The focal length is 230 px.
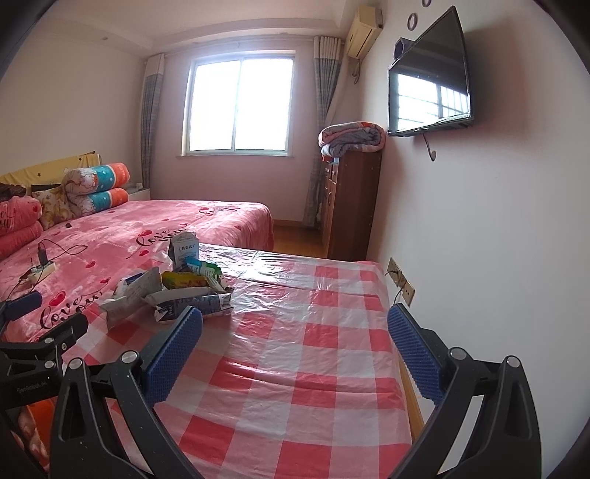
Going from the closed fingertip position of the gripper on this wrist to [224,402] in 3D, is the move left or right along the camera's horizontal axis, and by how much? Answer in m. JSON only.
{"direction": "left", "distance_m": 0.093}

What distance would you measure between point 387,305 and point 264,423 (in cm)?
33.6

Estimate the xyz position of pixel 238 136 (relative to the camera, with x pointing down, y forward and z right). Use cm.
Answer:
(-134.9, 256.0, -72.7)

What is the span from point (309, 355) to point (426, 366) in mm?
279

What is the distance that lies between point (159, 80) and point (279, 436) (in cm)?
359.0

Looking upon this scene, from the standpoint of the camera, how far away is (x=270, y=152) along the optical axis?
2.571 m

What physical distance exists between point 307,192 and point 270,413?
8.488ft

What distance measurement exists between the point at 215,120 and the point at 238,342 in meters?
2.943

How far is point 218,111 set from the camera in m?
2.443

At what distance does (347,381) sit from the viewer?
0.886 ft

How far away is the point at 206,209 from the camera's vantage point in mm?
1512

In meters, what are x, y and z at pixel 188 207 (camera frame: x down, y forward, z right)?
(-0.269, 1.557, -0.808)

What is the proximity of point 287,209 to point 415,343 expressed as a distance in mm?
2710

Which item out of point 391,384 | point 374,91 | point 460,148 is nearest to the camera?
point 391,384

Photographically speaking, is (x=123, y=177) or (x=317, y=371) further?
(x=123, y=177)

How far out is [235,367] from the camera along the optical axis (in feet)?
0.919

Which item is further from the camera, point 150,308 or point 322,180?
point 322,180

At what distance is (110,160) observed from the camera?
1.991m

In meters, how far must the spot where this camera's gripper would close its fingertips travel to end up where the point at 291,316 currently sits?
0.287

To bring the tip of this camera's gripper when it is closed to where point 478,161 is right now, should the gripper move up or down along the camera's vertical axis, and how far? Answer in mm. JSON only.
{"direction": "up", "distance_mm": 279}

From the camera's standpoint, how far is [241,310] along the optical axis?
40.4 cm

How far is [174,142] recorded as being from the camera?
2486 millimetres

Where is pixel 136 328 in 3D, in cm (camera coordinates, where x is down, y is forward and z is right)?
(15.0, 30.8, -28.4)

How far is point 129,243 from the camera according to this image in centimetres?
85.9

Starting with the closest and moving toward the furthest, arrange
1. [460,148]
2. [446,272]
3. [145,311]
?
1. [145,311]
2. [460,148]
3. [446,272]

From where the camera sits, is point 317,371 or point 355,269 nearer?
point 317,371

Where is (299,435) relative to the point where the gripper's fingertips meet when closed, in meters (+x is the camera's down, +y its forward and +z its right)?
(0.183, 0.062, 0.002)
